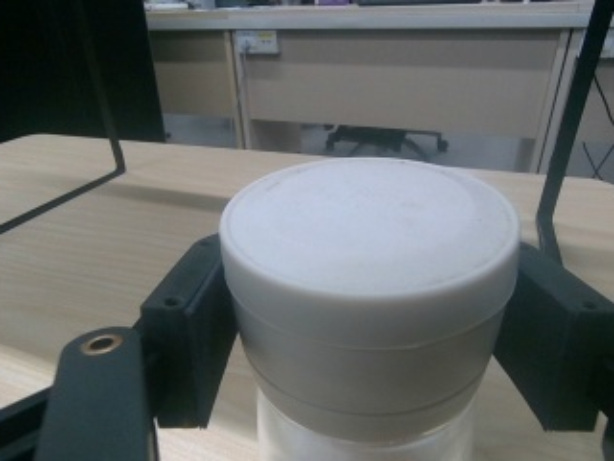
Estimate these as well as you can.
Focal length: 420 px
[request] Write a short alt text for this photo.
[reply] Robot gripper holding a white-lidded container above a wooden table
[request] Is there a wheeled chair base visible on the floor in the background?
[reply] Yes, the base of a wheeled chair is visible in the background.
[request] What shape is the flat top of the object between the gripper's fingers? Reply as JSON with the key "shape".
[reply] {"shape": "round"}
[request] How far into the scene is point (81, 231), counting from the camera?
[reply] Approximately 38.7 centimetres
